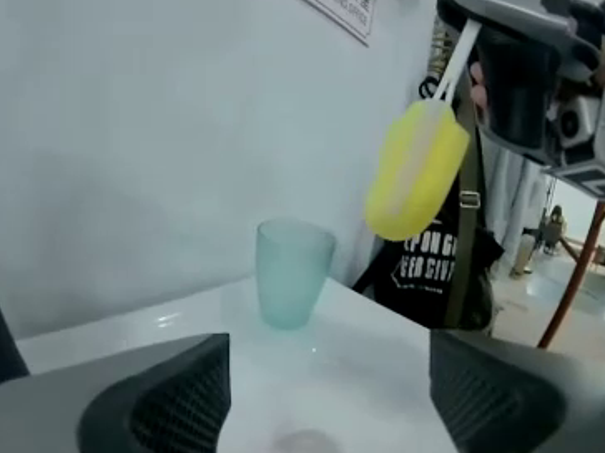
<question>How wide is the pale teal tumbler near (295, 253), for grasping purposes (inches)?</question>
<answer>2.5 in.</answer>
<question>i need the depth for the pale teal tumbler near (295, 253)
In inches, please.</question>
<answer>8.2 in.</answer>
